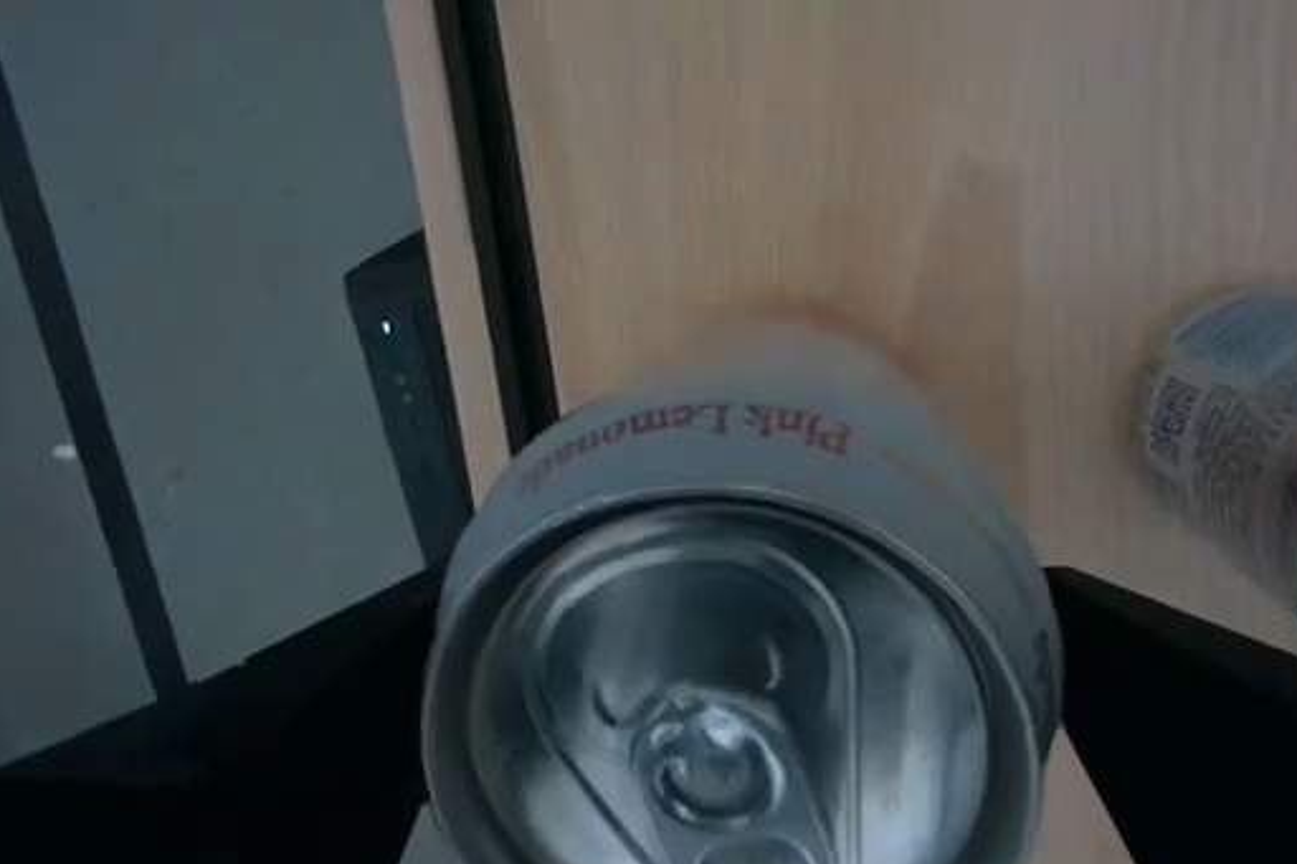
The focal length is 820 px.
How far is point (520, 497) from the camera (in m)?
0.08
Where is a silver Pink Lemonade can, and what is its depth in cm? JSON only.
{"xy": [735, 660], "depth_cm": 7.6}
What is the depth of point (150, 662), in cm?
129.6
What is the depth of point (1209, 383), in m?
0.14
